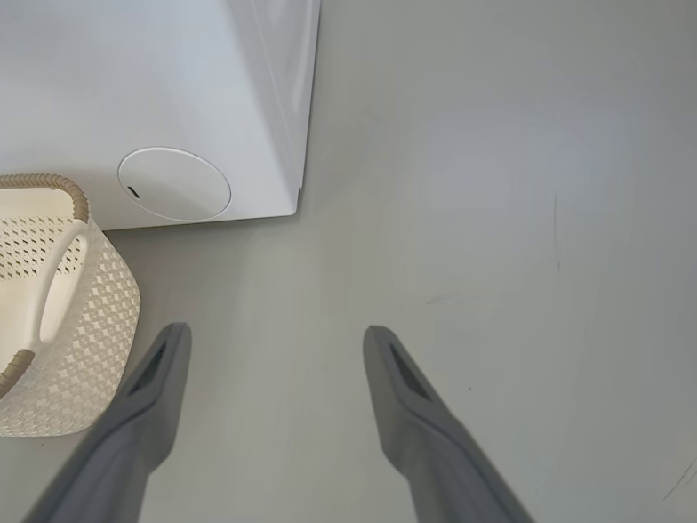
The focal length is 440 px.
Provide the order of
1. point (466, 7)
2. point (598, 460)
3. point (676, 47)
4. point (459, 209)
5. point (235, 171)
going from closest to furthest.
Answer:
point (598, 460)
point (235, 171)
point (459, 209)
point (676, 47)
point (466, 7)

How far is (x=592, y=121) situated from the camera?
0.451m

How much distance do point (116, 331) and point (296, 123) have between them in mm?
253

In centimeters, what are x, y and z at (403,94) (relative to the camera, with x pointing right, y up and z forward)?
(5.9, 18.6, 51.0)

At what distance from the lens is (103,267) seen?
0.334 metres

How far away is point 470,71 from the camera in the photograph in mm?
514

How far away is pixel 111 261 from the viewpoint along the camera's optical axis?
1.158 ft

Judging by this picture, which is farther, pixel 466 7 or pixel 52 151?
pixel 466 7

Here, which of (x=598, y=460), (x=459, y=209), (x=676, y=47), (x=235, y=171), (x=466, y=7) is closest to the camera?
(x=598, y=460)

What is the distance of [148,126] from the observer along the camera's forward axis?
0.313 metres

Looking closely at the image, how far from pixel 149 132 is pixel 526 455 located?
1.149ft

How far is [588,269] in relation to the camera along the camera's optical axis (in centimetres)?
37.3

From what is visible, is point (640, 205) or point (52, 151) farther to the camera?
point (640, 205)

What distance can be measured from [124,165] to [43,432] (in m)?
0.224

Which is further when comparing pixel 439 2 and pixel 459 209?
pixel 439 2

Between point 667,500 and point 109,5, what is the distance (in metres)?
0.440

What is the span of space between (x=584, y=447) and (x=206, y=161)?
0.334 m

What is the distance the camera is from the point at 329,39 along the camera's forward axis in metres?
0.587

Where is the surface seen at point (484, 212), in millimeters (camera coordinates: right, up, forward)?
(116, 43, 412)

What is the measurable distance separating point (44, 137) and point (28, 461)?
0.283 meters

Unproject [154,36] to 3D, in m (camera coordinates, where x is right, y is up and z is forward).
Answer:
(-0.118, 0.139, 0.252)

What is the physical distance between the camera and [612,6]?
53.7cm

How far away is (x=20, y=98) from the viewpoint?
283 millimetres
